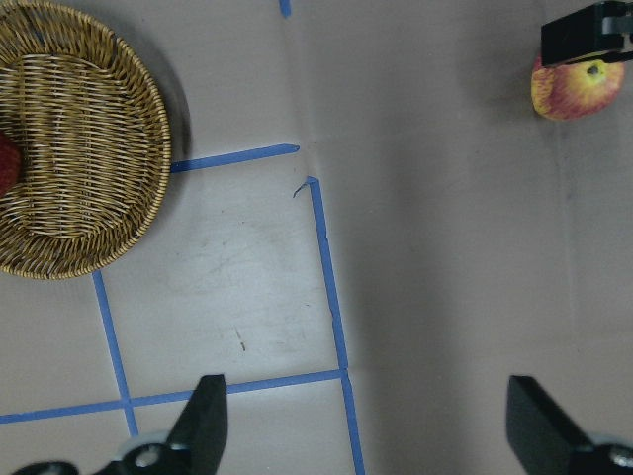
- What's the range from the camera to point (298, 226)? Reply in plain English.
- Relative to the camera, point (298, 226) sits at a depth of 45.9 centimeters.
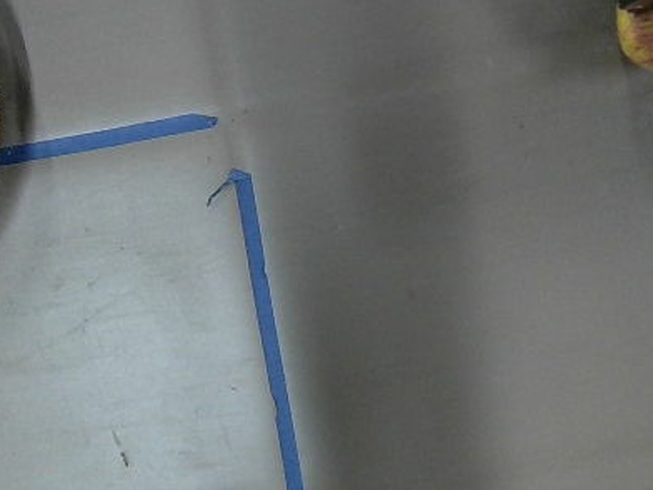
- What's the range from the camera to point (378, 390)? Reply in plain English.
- Relative to the camera, point (378, 390) sits at a depth of 46.4 centimeters.
